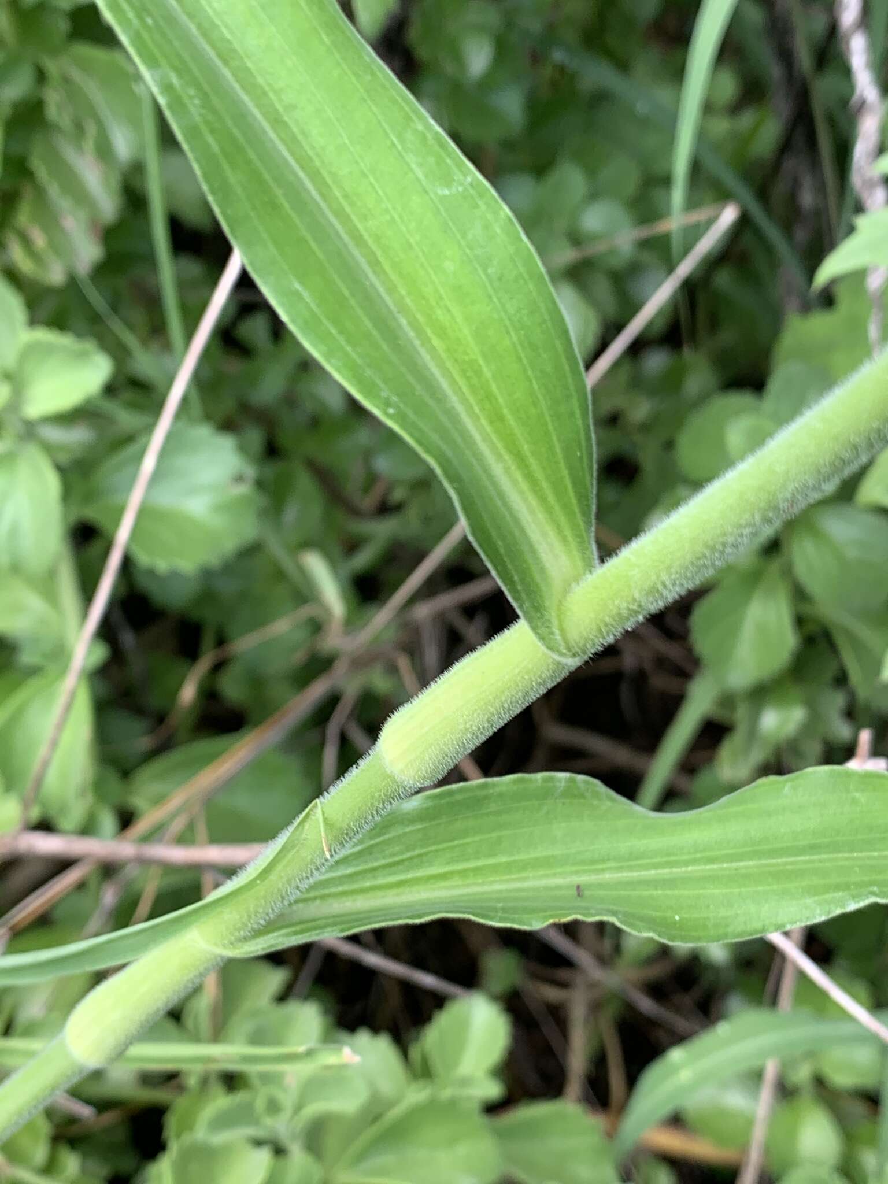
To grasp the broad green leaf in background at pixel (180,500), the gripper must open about 36 mm.
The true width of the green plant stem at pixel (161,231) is 4 mm.
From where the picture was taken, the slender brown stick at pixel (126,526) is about 296 mm away.
